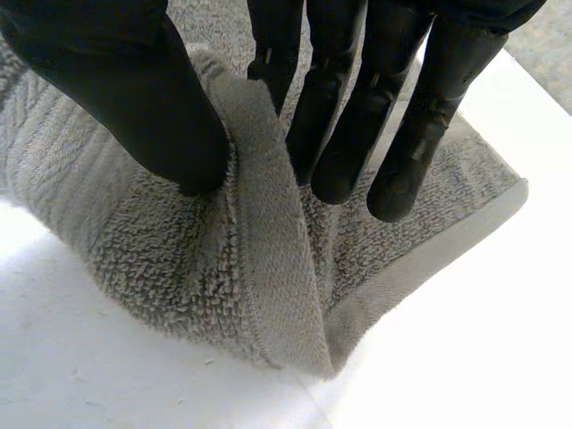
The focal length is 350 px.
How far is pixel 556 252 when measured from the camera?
0.842 ft

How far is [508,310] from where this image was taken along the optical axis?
0.199 meters

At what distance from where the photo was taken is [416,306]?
0.558 feet

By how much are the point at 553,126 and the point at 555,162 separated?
0.290 ft

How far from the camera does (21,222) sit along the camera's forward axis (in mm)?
116

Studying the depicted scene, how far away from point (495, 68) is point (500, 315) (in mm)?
346

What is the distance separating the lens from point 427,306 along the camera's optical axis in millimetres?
173

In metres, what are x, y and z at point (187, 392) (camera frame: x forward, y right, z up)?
(0.114, -0.031, -0.059)

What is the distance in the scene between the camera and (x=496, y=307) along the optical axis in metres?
0.195

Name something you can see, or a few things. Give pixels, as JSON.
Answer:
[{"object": "towel", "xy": [260, 259]}]

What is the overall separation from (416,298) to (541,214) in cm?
17.7

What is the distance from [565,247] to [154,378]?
301 mm

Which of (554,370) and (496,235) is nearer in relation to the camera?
(554,370)

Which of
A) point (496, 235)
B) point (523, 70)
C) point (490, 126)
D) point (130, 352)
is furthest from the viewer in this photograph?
point (523, 70)

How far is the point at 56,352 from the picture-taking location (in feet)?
0.346

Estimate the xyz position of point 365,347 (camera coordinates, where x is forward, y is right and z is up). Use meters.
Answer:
(0.149, 0.035, -0.058)

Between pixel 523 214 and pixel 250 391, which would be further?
pixel 523 214

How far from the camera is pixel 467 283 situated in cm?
19.4
